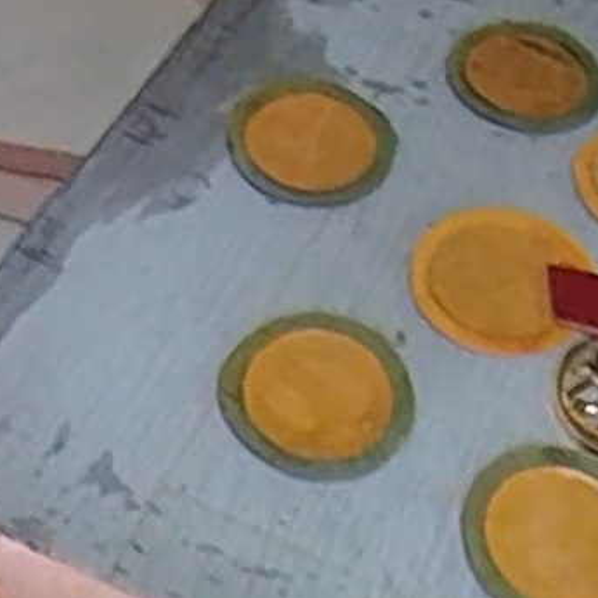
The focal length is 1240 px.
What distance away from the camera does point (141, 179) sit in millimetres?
432

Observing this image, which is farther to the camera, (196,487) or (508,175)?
(508,175)

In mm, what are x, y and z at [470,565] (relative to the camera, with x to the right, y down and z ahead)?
(49, 76, 356)

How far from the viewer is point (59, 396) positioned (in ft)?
1.250

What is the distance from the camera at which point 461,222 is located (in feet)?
1.404

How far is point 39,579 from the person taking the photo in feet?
0.990

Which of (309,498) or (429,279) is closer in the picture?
(309,498)

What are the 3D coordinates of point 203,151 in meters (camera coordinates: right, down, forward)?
(-0.034, -0.053, 0.444)

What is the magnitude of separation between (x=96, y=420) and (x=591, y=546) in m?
0.151

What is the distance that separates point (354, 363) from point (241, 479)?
5.3 cm

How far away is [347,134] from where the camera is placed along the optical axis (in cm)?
44.6

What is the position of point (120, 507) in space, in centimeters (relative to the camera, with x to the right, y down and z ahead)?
(-5.2, 6.0, 36.1)

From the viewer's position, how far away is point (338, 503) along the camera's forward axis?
0.366 m

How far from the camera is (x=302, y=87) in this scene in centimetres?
46.3

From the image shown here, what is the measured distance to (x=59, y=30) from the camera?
81.3cm

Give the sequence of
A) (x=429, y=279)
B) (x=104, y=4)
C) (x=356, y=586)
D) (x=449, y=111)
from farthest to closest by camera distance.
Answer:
(x=104, y=4), (x=449, y=111), (x=429, y=279), (x=356, y=586)

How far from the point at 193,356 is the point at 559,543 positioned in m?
0.125

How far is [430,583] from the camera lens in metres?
0.355

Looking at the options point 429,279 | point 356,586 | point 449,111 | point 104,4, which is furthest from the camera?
point 104,4

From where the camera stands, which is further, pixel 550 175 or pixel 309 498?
pixel 550 175

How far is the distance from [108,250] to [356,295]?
0.085 m

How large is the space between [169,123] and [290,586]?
0.182 metres
